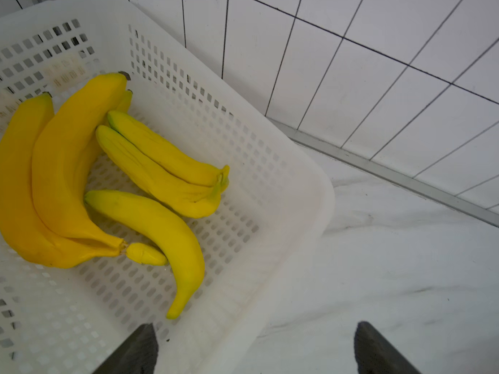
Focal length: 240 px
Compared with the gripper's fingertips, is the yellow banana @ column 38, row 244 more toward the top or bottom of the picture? Top
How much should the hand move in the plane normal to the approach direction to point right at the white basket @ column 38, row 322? Left 16 cm, down 8 cm
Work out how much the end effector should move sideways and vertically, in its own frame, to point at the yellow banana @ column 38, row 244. Left 18 cm, down 5 cm
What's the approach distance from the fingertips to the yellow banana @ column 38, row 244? 11 cm
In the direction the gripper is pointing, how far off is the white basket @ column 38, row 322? 6 cm
